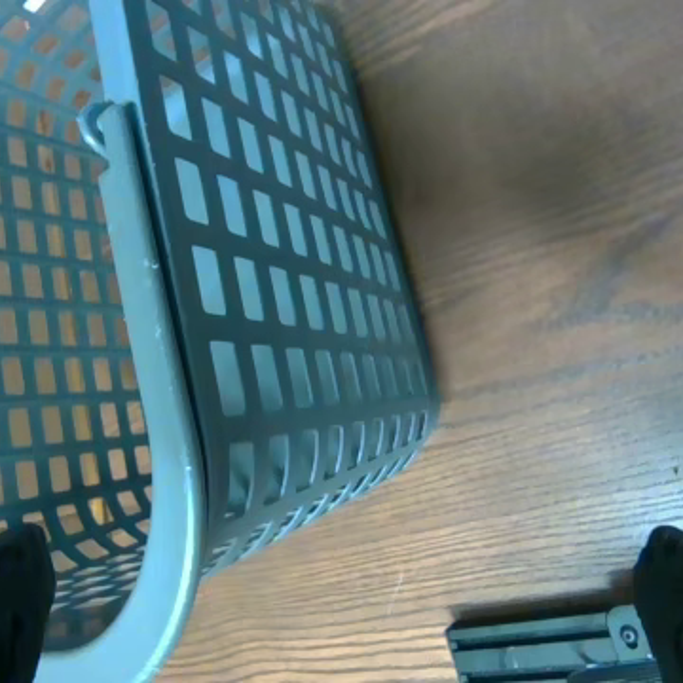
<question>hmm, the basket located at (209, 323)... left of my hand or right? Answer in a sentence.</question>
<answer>To bring the tool in line with the basket, nudge it left.</answer>
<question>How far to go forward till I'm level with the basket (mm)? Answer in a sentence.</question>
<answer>Along where the gripper points, the separation between its tips and the basket is 105 millimeters.</answer>
